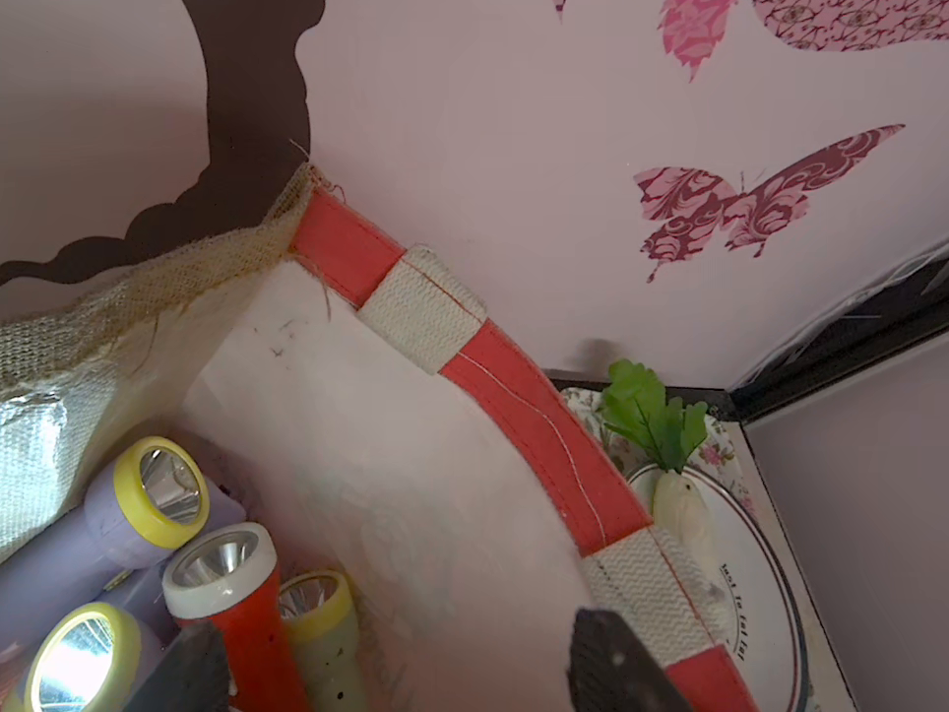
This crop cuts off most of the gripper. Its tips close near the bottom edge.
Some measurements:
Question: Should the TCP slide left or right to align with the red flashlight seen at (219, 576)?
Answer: left

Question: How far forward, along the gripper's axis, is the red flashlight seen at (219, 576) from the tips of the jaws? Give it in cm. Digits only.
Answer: 13.3

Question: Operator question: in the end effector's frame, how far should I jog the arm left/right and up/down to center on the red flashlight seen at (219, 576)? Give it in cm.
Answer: 7.3 to the left, then 13.7 down

